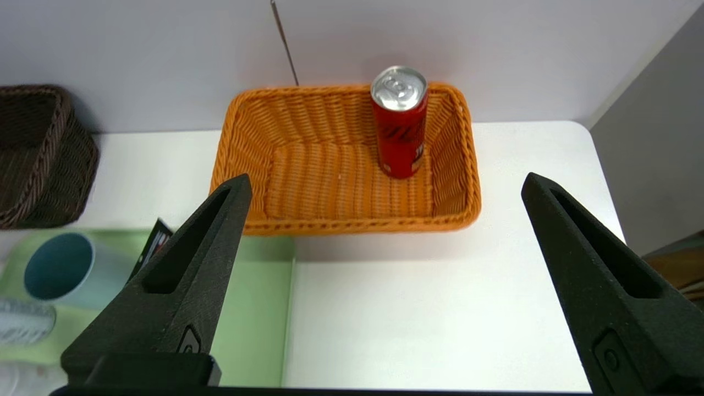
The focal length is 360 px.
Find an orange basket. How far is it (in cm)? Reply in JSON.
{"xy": [330, 175], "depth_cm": 48.8}
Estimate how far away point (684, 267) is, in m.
1.089
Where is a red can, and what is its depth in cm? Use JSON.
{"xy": [400, 127], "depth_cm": 36.2}
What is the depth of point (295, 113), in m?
0.475
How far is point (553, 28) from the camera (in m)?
0.380
